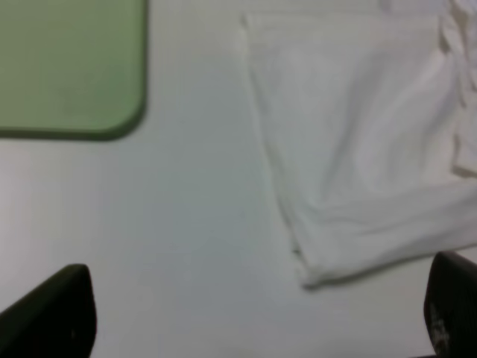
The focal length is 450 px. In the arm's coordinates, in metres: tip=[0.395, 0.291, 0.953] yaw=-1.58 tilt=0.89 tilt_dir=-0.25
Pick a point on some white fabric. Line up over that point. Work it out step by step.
White fabric: pixel (403, 195)
Spot straight below the gripper: (168, 351)
Error right in the picture ≈ 0.174 m
Error up in the picture ≈ 0.116 m
Picture right, in the arm's axes = (cos(yaw), sin(yaw)) = (cos(-1.58), sin(-1.58)) = (-0.009, -1.000)
Picture up, in the arm's axes = (-sin(yaw), cos(yaw)) = (1.000, -0.009)
Move = error right · picture right + error up · picture up = 0.174 · (-0.009, -1.000) + 0.116 · (1.000, -0.009) = (0.114, -0.175) m
Target = tip + move = (0.395, 0.291) + (0.114, -0.175) = (0.509, 0.116) m
Distance to move = √(0.114² + (-0.175)²) = 0.209 m
Already lined up (within 0.02 m)? 0.209 ≥ 0.02, so no
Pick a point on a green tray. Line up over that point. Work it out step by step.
Green tray: pixel (73, 54)
Spot straight below the gripper: (168, 351)
Error right in the picture ≈ -0.078 m
Error up in the picture ≈ 0.180 m
Picture right, in the arm's axes = (cos(yaw), sin(yaw)) = (cos(-1.58), sin(-1.58)) = (-0.009, -1.000)
Picture up, in the arm's axes = (-sin(yaw), cos(yaw)) = (1.000, -0.009)
Move = error right · picture right + error up · picture up = -0.078 · (-0.009, -1.000) + 0.180 · (1.000, -0.009) = (0.181, 0.076) m
Target = tip + move = (0.395, 0.291) + (0.181, 0.076) = (0.576, 0.367) m
Distance to move = √(0.181² + 0.076²) = 0.196 m
Already lined up (within 0.02 m)? 0.196 ≥ 0.02, so no
